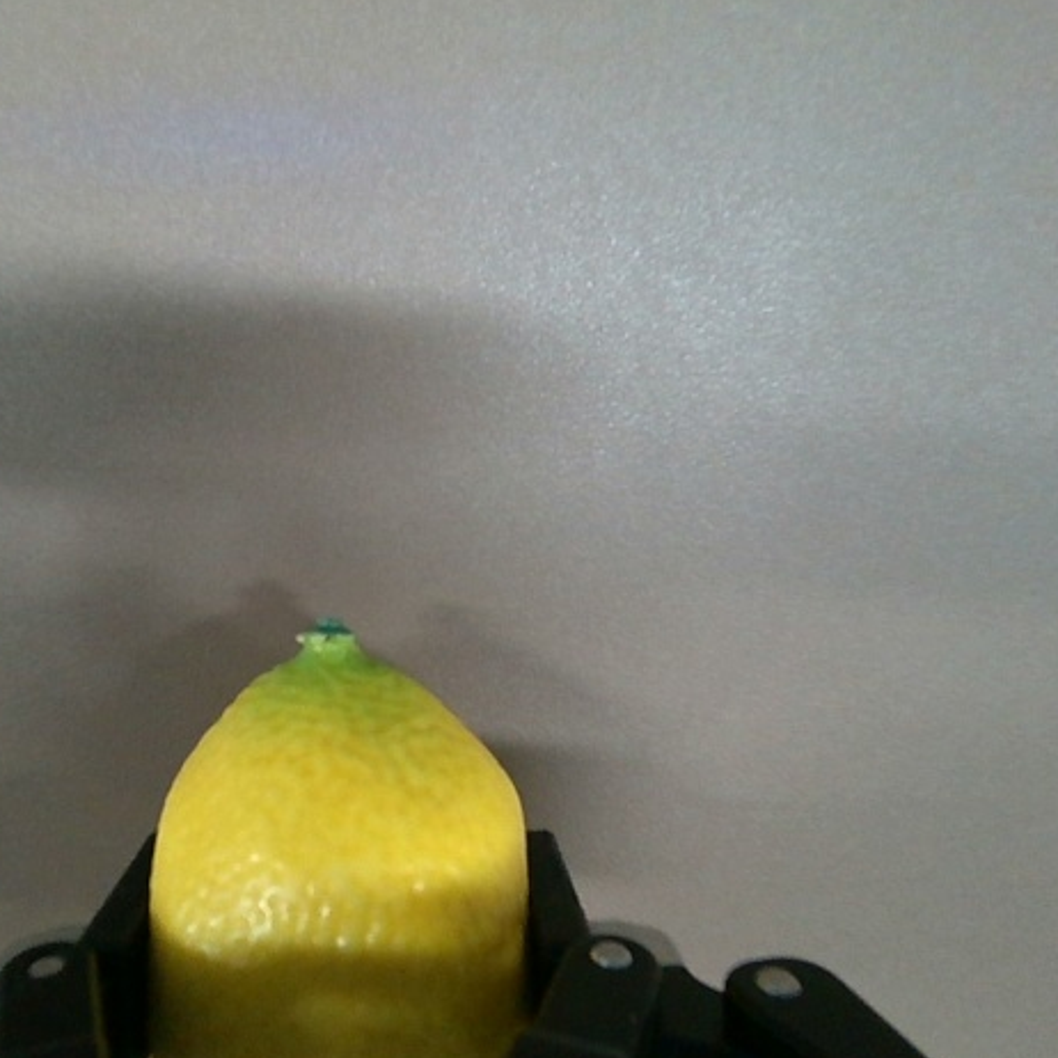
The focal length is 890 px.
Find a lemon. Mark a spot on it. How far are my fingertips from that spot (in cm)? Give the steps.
Where the fingertips would meet: pixel (352, 866), depth ≈ 16.4 cm
Lemon: pixel (342, 859), depth ≈ 11.5 cm
Forward = object depth - fingertip depth = 11.5 - 16.4 = -4.9 cm
Right of the fingertips ≈ 0.2 cm
Down from the fingertips ≈ -1.9 cm
Straight-line distance = sqrt(forward^2 + right^2 + down^2) = sqrt((-4.9)^2 + 0.2^2 + (-1.9)^2) = 5.3 cm
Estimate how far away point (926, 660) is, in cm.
16.6
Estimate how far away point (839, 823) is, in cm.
17.4
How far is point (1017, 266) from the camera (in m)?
0.150
